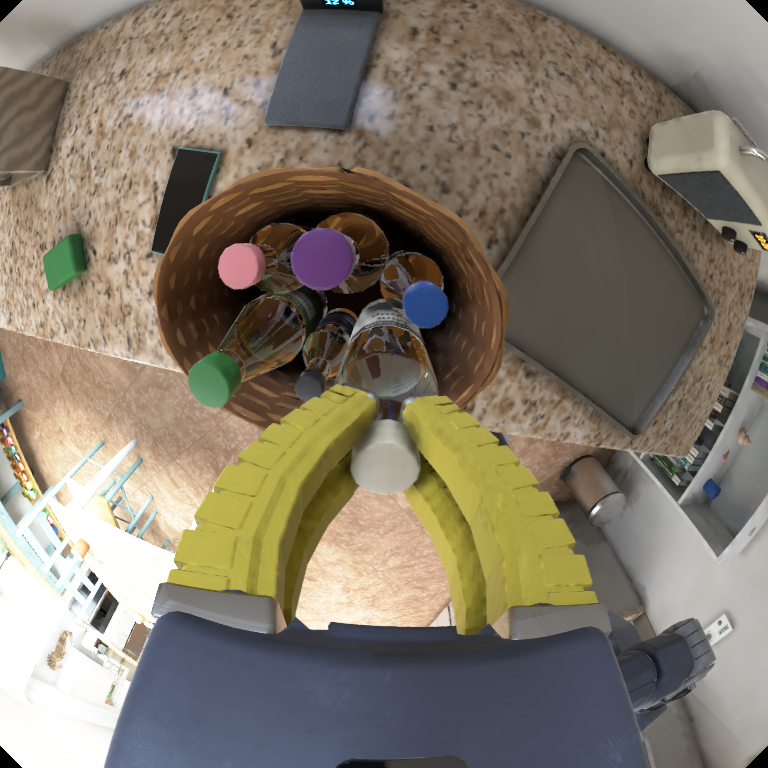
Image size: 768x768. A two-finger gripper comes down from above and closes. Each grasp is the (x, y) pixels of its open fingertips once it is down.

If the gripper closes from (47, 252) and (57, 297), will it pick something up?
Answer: No

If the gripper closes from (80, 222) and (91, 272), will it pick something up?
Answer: No

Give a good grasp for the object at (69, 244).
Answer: [[76, 283], [80, 229]]

